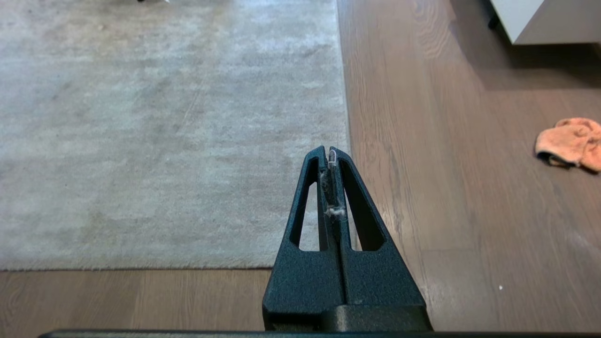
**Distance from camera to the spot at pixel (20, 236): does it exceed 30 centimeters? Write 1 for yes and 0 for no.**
1

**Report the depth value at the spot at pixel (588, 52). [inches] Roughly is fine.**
Roughly 39 inches from the viewpoint.

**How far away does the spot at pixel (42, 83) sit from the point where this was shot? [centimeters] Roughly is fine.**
Roughly 96 centimeters from the viewpoint.

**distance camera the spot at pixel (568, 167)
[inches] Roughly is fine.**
I'd estimate 31 inches.

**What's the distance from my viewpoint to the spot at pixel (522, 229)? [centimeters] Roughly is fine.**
Maybe 72 centimeters.

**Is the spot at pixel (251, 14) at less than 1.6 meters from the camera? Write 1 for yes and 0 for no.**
1

